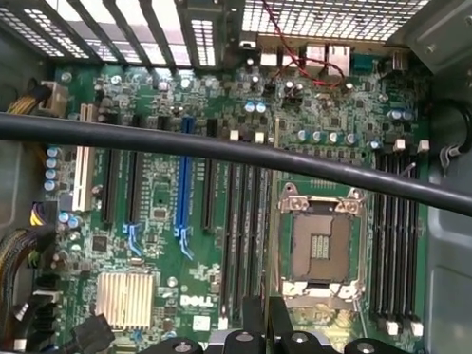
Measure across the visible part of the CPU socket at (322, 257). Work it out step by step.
Physical size ~ 8.7 cm
Edges: (322, 196), (322, 304)
Size in pixels = 304 - 196 = 108 px
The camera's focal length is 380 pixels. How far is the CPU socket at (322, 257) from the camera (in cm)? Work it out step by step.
Depth = focal length * physical size / size in pixels = 380 * 8.7 / 108 = 30.6 cm
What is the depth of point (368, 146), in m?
0.32
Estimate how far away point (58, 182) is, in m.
0.31
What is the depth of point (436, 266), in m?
0.30
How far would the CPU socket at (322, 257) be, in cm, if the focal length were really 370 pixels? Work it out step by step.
Depth = focal length * physical size / size in pixels = 370 * 8.7 / 108 = 29.8 cm
